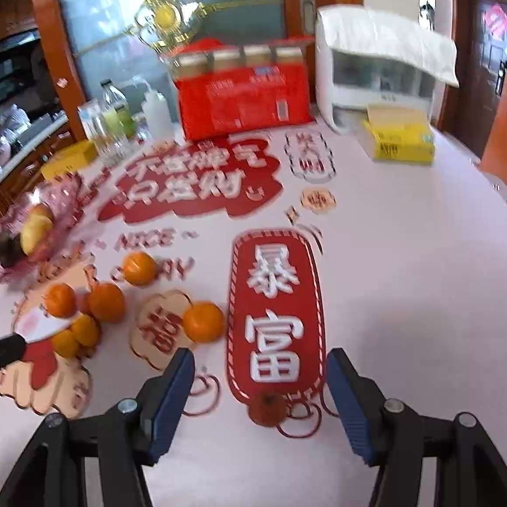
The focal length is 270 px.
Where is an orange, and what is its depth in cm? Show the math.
Pixel: (204, 320)
Edges: (203, 302), (203, 342)
Size in pixels = 342 - 302 = 40 px
Actual size ≈ 3.7 cm
Distance from the camera = focal length × actual size / size in pixels = 270 × 3.7 / 40 = 25.0 cm
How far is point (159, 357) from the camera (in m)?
0.246
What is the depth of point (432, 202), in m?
0.353
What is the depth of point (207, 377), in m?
0.233
